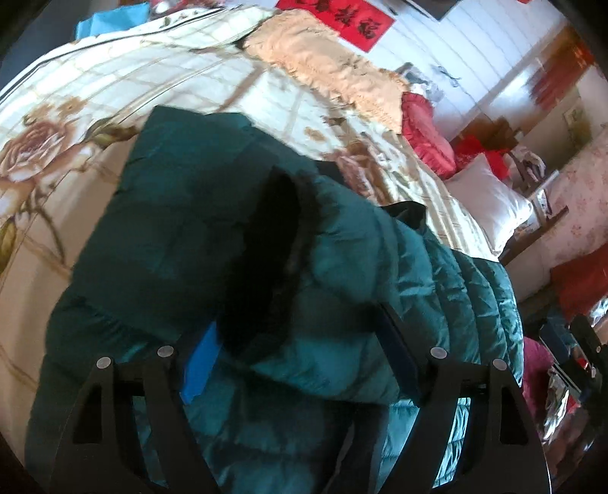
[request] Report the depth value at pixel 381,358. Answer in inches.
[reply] 4.3 in.
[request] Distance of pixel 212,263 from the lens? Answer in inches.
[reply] 4.8 in.
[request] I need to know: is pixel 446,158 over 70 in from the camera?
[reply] No.
